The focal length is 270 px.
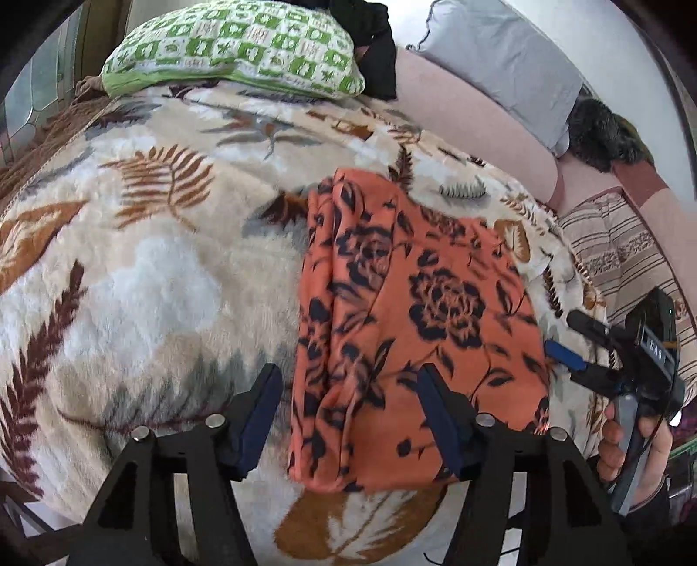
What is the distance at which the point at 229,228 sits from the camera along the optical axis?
0.203 meters

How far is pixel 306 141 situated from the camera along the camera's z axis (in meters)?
0.332

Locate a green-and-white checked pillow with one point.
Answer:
(235, 48)

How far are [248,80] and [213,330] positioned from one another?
45.1cm

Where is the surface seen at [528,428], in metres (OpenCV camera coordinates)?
(0.151, 0.107, 0.167)

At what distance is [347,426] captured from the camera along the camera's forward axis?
122 millimetres

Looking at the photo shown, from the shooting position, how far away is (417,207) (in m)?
0.267

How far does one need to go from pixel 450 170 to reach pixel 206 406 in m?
0.561

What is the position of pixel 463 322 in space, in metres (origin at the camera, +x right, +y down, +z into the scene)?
(0.090, 0.018, 0.194)

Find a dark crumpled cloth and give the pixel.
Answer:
(375, 48)

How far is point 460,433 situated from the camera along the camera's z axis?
0.069 meters

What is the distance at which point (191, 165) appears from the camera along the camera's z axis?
224 mm

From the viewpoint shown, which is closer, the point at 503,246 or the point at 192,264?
the point at 192,264

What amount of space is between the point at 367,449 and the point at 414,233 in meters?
0.181

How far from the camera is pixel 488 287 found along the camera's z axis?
227 millimetres

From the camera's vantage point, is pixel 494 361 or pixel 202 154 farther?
pixel 202 154

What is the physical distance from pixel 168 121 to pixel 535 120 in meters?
0.960

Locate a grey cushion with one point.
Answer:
(501,65)

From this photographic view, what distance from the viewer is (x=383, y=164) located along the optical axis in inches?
14.63
